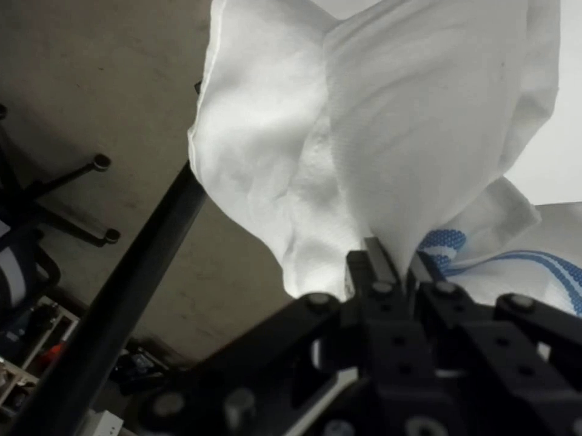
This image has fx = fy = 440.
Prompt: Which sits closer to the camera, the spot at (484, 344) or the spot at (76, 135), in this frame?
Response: The spot at (484, 344).

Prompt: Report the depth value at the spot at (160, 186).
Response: 191.7 centimetres.

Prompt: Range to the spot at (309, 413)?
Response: 11.6 centimetres.

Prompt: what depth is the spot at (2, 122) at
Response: 183.5 centimetres.

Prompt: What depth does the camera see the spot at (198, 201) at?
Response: 34.2 centimetres.

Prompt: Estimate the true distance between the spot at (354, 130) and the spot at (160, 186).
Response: 183.2 centimetres.

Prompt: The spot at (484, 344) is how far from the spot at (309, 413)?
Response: 4.8 centimetres.

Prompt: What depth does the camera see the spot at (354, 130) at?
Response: 18.4 centimetres.

